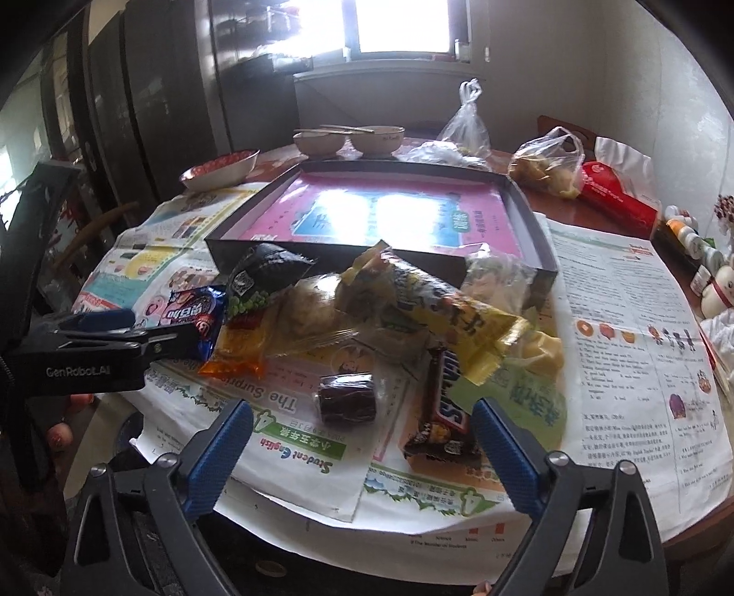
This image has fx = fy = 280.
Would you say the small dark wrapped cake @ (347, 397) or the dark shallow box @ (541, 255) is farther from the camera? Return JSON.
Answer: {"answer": "dark shallow box"}
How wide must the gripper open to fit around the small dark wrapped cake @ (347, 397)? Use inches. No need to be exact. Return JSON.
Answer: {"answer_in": 1}
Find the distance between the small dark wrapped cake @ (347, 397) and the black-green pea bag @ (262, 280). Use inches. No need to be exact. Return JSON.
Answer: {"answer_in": 4}
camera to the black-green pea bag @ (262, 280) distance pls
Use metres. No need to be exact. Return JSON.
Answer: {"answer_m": 0.17}
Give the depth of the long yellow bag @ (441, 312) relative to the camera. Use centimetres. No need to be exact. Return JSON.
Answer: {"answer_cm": 13}
